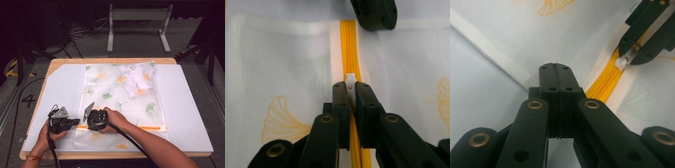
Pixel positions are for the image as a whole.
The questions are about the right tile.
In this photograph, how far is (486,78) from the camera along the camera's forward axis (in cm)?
10.8

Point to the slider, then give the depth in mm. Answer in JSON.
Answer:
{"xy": [622, 63], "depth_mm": 125}

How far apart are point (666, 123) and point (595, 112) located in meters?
0.075

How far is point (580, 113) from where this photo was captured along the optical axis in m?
0.070

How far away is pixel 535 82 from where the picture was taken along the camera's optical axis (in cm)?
11.1

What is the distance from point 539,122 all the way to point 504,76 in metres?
0.062

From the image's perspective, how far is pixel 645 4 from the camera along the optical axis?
111mm

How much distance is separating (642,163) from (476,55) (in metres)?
0.114

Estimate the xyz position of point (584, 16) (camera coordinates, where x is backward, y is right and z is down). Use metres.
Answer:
(-0.148, 0.018, -0.057)

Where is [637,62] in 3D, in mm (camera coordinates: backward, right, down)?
(-119, 49, -15)

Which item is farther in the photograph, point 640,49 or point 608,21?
point 608,21

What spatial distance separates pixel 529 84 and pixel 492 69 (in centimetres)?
2.8

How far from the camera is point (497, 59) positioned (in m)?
0.114

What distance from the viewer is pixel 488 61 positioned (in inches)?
4.51

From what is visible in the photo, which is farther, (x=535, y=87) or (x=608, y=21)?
(x=608, y=21)

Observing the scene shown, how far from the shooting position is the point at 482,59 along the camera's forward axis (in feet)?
0.375

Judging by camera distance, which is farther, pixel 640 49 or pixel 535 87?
pixel 640 49

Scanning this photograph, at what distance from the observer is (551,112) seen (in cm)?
7.9
